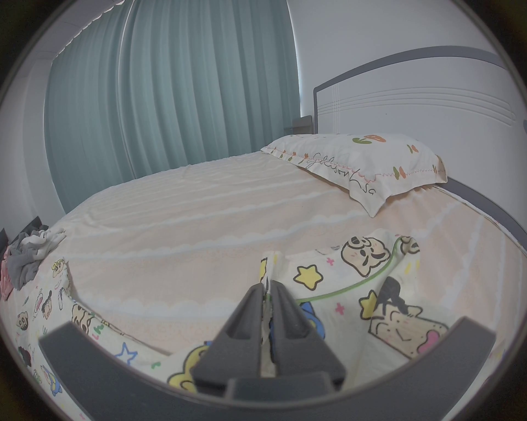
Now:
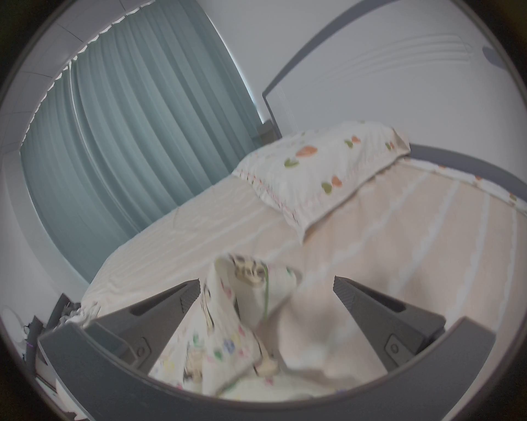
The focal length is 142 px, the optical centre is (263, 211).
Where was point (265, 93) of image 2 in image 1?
[318, 88]
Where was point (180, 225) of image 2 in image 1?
[192, 177]
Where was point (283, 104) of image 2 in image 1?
[333, 103]
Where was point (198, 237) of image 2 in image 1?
[218, 188]
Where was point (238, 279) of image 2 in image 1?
moved
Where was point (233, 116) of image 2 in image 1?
[274, 100]
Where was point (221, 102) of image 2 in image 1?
[268, 82]
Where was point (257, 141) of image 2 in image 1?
[289, 132]
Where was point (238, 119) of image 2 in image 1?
[278, 105]
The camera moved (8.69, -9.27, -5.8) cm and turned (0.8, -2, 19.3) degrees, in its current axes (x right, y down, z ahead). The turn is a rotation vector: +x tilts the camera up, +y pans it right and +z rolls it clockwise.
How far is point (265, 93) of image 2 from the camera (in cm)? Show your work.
Match in image 1: (318, 88)
Lens distortion: too large to triangulate
Estimated depth ≈ 80.5 cm
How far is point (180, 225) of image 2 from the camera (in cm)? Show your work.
Match in image 1: (192, 177)
Lens distortion: too large to triangulate
Estimated depth ≈ 57.6 cm
